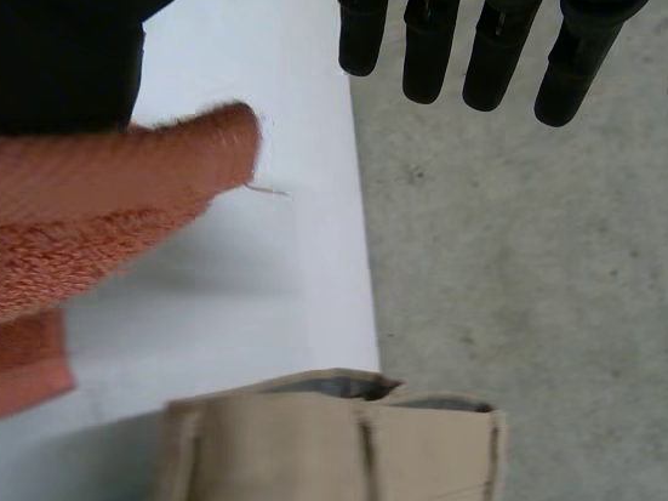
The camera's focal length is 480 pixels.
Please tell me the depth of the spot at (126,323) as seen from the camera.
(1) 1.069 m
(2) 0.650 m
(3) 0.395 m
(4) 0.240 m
(4)
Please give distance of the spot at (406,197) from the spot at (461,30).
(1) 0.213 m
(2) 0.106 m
(1)
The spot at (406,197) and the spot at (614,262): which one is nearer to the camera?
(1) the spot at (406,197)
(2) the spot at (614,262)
(2)
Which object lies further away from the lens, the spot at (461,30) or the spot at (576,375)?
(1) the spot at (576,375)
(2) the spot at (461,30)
(2)
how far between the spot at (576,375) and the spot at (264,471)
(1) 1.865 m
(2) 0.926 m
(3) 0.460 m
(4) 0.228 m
(3)
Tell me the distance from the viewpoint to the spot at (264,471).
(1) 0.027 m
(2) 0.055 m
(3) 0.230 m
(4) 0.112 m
(4)
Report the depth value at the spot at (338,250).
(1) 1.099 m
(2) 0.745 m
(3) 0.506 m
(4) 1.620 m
(3)
